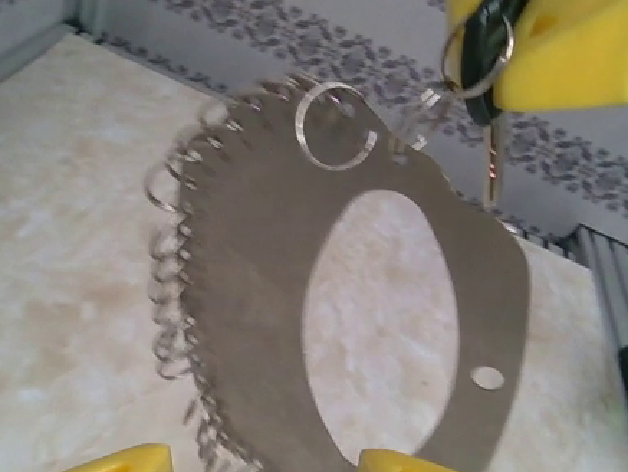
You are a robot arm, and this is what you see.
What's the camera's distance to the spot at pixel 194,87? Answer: The camera is 752 millimetres from the spot at pixel 194,87.
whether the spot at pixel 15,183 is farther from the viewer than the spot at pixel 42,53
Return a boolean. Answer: False
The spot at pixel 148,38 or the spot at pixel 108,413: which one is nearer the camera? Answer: The spot at pixel 108,413 is nearer the lens.
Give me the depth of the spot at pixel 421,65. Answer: Its depth is about 718 millimetres.
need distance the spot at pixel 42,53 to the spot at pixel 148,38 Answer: Roughly 165 millimetres in a straight line.
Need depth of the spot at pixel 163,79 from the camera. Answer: Roughly 681 millimetres from the viewpoint.
